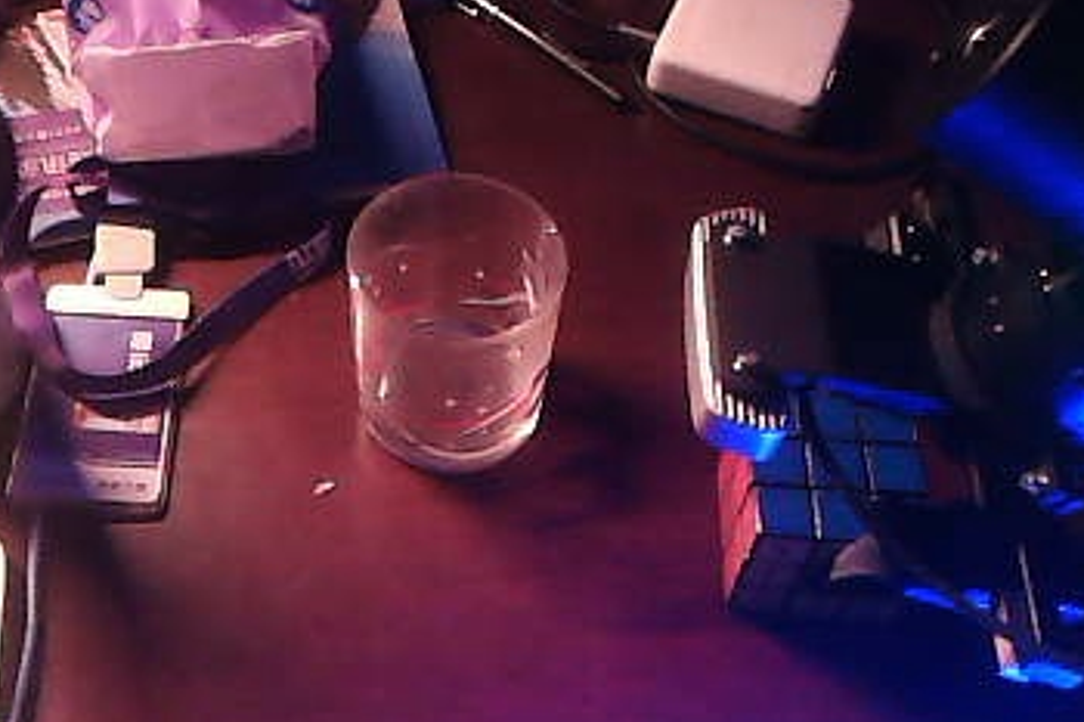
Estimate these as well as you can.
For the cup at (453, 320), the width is 0.074 m.
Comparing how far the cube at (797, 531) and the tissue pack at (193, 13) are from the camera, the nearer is the cube.
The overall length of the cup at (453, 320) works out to 0.117 m.
